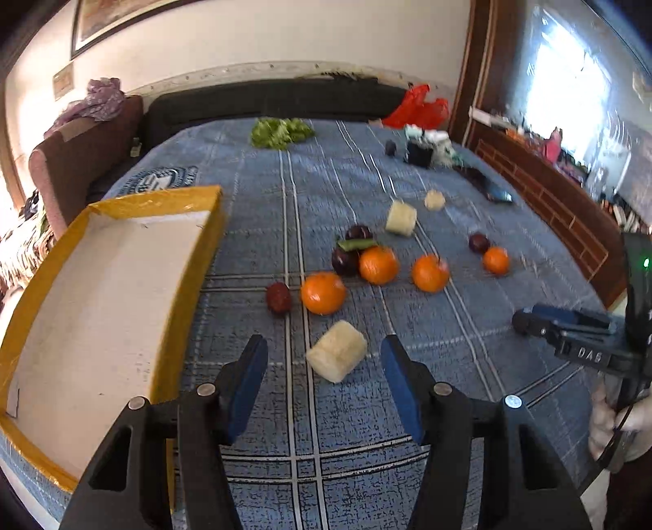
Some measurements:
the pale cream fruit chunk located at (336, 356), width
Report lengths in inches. Approximately 1.6 in.
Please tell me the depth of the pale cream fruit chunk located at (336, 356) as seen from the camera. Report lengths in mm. Roughly 148 mm from the viewpoint.
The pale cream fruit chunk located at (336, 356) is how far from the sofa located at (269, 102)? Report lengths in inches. approx 59.5 in
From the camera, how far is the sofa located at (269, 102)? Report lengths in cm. Looks like 118.5 cm.
